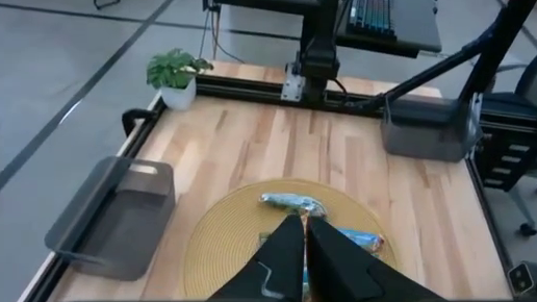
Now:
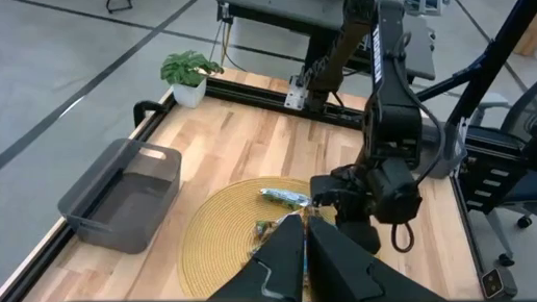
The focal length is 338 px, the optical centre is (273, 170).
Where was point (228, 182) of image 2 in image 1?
[227, 190]
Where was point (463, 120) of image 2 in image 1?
[476, 96]
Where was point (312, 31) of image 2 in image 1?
[304, 11]
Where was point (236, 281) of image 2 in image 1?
on the gripper
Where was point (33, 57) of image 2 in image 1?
[26, 65]
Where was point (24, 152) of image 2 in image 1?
[27, 164]
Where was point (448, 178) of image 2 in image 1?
[463, 161]
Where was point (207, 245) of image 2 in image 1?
[209, 262]
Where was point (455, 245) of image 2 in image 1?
[476, 237]
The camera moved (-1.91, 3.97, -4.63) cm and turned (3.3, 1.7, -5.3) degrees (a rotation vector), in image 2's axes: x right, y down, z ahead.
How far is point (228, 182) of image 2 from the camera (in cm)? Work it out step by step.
Same point in image 1: (227, 190)
Lens distortion: small
Corrected for the turn = (227, 190) rotated by (-3.3, -1.7, 5.3) degrees = (214, 205)
Shift in y = 205 - 182 = 23 px
Pixels from centre = 205 - 170 = 35 px
Depth = (focal length × move down - pixels from centre × move ahead) / shift = (338 × 3.97 - 35 × (-4.63)) / 23 = (1341.86 - (-162.05)) / 23 = 1503.91 / 23 = 65.4 cm
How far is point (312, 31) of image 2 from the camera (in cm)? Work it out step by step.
Same point in image 1: (304, 11)
Lens distortion: small
Corrected for the turn = (304, 11) rotated by (-3.3, -1.7, 5.3) degrees = (307, 38)
Shift in y = 38 - 31 = 7 px, too small to triangulate
Estimated depth ≈ 118.6 cm
